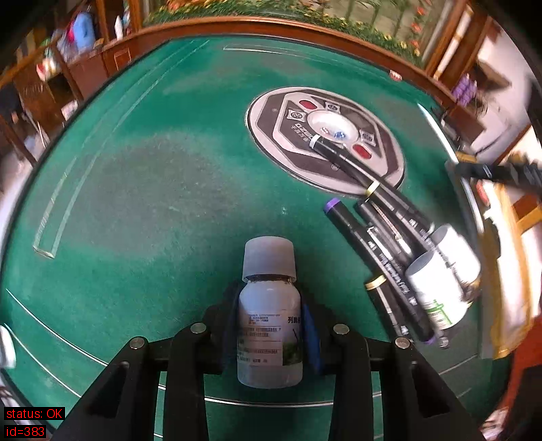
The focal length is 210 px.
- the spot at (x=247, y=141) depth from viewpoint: 18.4 cm
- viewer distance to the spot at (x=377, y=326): 12.9 cm
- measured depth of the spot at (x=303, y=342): 9.1 cm
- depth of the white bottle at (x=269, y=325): 8.5 cm
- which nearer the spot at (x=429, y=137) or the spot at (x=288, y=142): The spot at (x=288, y=142)
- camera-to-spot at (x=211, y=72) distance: 24.7 cm
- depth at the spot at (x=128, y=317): 11.2 cm
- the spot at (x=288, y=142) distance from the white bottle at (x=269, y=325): 16.7 cm
